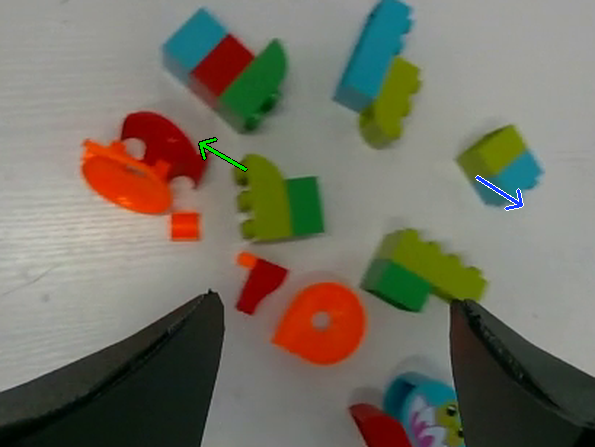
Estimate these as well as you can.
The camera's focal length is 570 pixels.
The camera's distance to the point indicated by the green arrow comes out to 13 inches.
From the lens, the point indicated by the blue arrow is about 15 inches away.
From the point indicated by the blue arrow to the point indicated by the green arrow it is 9 inches.
